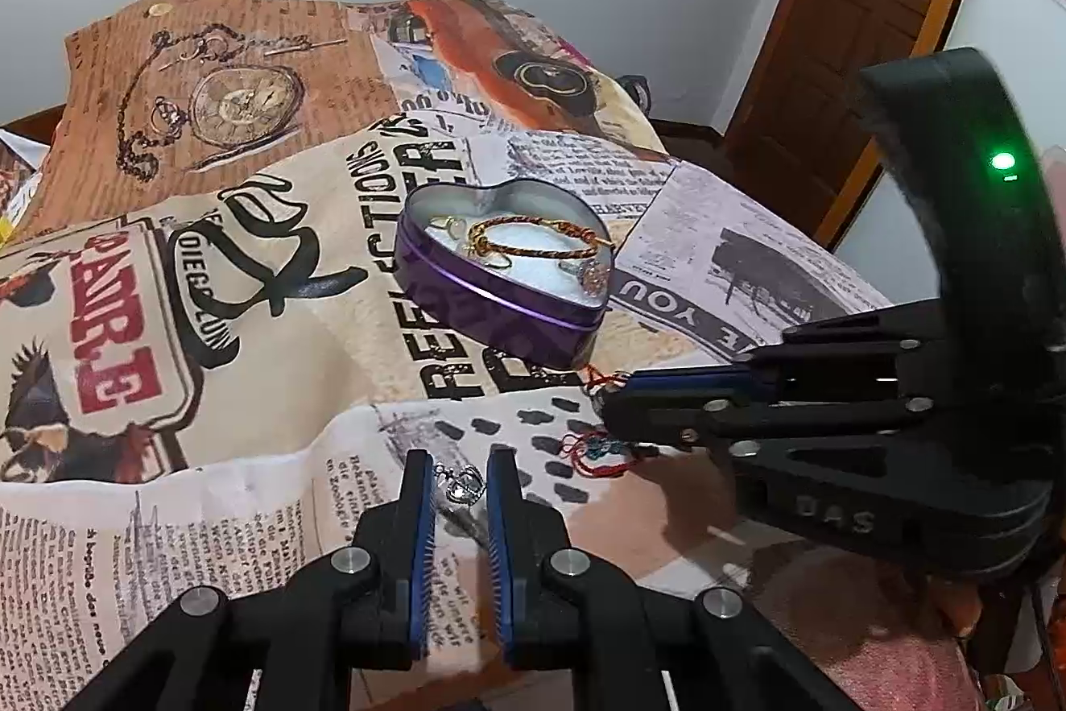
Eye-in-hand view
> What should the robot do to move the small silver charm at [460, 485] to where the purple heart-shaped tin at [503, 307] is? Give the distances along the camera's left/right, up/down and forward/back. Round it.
Right 2 cm, up 6 cm and forward 4 cm.
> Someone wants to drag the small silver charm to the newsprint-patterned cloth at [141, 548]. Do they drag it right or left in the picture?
Left.
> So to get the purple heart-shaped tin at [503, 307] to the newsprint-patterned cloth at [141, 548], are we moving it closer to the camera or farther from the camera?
Closer.
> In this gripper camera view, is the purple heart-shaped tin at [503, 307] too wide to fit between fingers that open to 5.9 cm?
Yes.
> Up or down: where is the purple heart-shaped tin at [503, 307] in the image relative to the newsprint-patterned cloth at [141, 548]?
Up.
